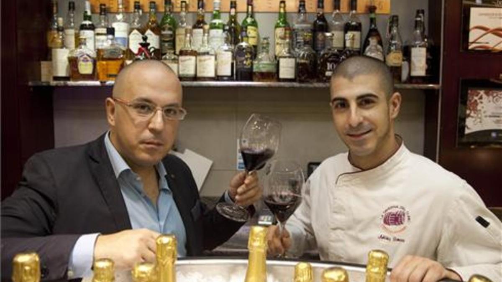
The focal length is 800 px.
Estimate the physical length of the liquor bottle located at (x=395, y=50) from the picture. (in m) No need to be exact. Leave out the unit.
0.3
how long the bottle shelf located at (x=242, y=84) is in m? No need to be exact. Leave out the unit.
1.8
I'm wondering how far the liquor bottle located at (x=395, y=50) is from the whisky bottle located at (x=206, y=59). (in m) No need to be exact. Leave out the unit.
0.8
